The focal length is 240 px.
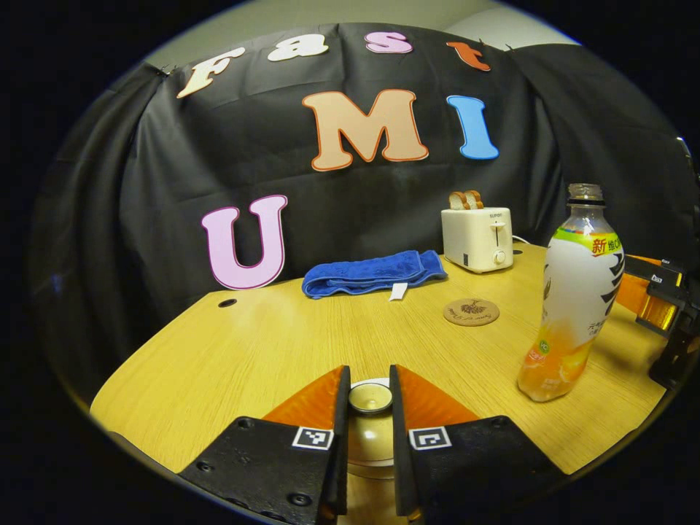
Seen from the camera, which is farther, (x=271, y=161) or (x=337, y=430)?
(x=271, y=161)

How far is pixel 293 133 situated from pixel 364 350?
69.3cm

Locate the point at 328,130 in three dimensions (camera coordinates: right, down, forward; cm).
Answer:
(-7.3, -43.8, 58.5)

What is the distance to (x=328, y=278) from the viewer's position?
0.540m

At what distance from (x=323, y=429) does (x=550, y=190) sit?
3.724 ft

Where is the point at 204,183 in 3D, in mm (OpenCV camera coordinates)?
(-513, -310, 657)

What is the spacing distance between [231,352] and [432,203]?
2.332 ft

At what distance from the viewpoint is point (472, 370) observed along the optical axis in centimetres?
20.1

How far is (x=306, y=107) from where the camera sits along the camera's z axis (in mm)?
569

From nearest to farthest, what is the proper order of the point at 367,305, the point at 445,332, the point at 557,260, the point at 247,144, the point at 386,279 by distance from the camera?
the point at 557,260 → the point at 445,332 → the point at 367,305 → the point at 386,279 → the point at 247,144

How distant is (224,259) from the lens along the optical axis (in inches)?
27.60

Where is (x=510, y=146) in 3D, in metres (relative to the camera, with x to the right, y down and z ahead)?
(0.598, -0.515, 0.629)

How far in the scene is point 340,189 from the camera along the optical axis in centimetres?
67.4

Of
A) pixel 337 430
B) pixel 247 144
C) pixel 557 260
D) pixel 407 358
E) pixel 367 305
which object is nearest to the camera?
pixel 337 430

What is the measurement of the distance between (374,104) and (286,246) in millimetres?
589

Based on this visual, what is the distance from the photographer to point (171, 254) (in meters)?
0.646

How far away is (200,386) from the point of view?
220 millimetres

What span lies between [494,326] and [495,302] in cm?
8.8

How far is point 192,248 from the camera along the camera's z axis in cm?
68.7

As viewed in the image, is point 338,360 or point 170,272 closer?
point 338,360

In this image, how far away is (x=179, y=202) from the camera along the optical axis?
0.651 meters

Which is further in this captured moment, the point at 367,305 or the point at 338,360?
the point at 367,305

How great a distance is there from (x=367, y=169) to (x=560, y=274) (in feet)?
2.142
